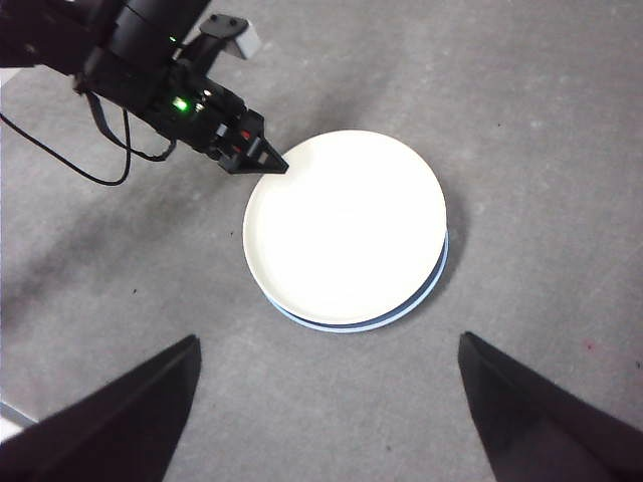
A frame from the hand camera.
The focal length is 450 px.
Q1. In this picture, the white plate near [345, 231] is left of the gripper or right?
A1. Looks like right.

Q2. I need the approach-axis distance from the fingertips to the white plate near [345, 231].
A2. Still 33 centimetres.

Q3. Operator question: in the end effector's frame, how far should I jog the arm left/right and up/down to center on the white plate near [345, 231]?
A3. It's 2 centimetres to the right and 9 centimetres down.

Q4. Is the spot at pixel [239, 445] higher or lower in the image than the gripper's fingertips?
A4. The spot at pixel [239, 445] is lower in the image.

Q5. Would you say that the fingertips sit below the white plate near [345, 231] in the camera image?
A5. Yes.

